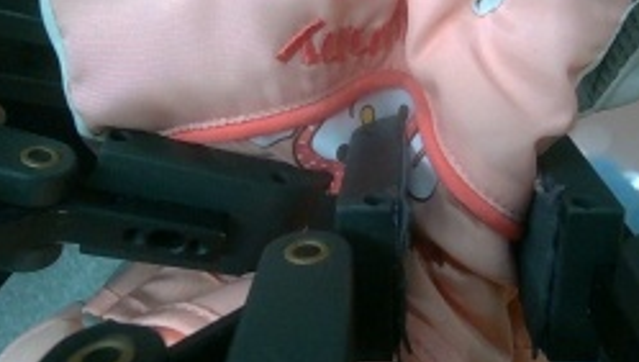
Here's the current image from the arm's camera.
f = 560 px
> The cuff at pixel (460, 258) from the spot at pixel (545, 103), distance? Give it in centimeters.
2.9 cm
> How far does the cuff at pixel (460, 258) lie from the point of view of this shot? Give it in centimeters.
9.1 cm
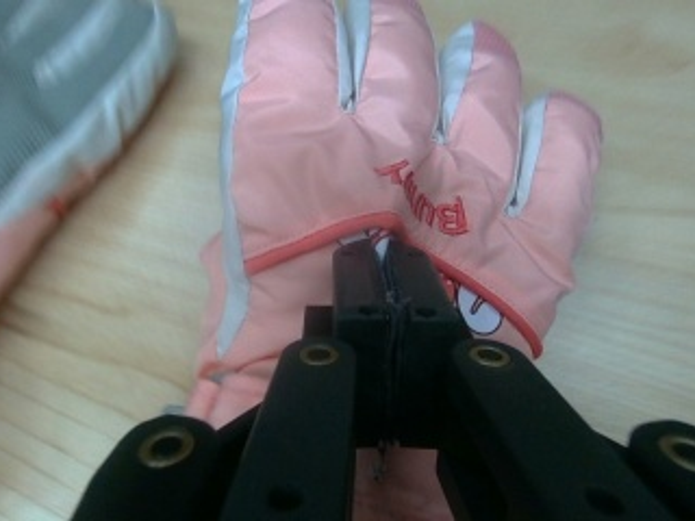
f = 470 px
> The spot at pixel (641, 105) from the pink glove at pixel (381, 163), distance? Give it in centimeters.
12.7 cm
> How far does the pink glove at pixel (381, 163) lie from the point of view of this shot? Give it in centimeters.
11.8 cm
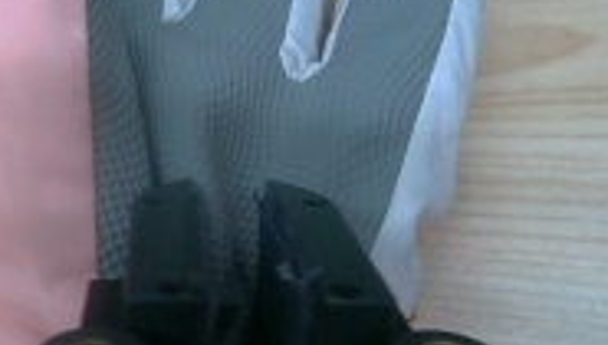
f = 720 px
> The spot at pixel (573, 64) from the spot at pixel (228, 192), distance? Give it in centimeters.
9.2 cm
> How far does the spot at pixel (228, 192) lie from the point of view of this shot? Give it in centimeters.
10.6 cm
